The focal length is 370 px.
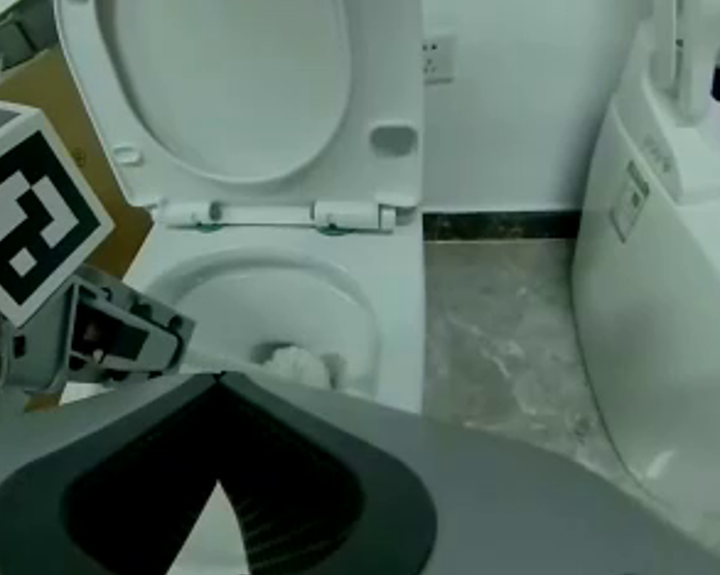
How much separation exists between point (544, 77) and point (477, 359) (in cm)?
51.0

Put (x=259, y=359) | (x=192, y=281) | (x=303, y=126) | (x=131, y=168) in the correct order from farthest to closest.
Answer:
1. (x=259, y=359)
2. (x=192, y=281)
3. (x=131, y=168)
4. (x=303, y=126)

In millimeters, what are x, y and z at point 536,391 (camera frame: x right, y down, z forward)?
(325, 194, 715)

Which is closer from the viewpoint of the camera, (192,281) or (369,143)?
(369,143)

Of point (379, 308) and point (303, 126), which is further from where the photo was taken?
point (379, 308)

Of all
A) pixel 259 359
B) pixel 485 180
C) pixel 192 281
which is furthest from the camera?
pixel 485 180

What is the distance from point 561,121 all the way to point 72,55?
0.780 m

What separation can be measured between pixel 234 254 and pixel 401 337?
8.74 inches

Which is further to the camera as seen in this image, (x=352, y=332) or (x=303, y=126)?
(x=352, y=332)

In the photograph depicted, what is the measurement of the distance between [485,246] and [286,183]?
0.638 meters

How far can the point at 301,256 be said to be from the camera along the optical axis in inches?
17.13

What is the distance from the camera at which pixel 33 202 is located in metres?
0.098

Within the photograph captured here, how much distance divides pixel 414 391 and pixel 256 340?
0.287 m

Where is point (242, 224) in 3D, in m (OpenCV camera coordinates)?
(-0.144, -0.076, 0.445)

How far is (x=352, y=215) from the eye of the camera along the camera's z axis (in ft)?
1.300

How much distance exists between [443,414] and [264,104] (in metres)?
0.600

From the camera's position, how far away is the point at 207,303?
485 millimetres

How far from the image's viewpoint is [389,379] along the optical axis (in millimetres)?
342

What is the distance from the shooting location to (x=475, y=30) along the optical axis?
52.4cm

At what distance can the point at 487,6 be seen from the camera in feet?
1.610

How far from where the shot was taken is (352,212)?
395 mm

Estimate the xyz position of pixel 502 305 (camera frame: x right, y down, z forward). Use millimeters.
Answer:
(294, 43, 816)

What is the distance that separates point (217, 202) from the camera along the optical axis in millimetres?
416
